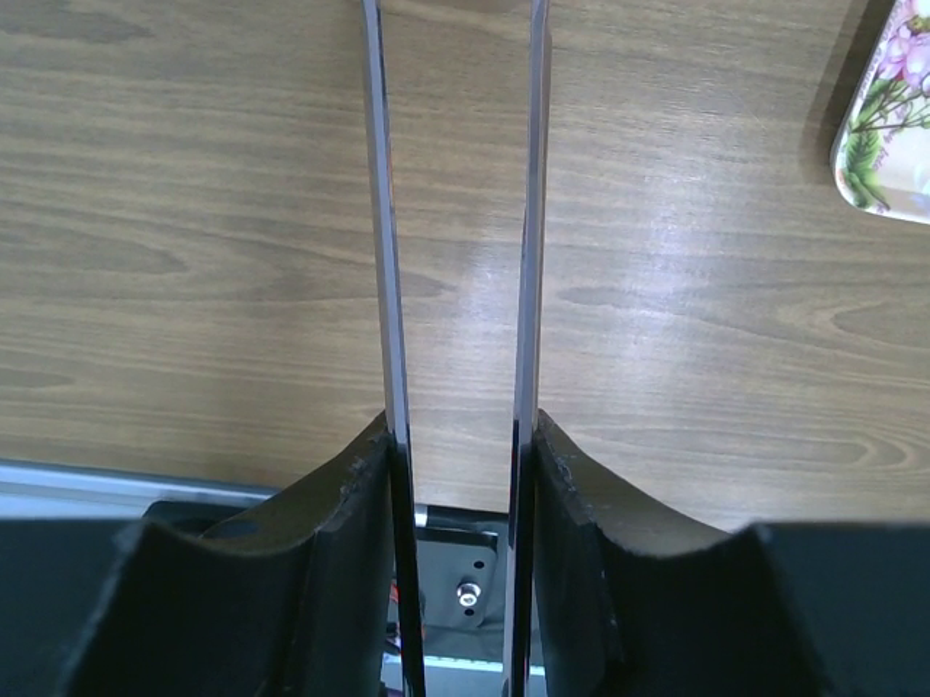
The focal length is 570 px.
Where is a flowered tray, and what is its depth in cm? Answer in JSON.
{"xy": [882, 141], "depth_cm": 23.6}
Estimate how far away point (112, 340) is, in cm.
27.6
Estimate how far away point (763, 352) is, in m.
0.28
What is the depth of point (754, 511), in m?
0.33
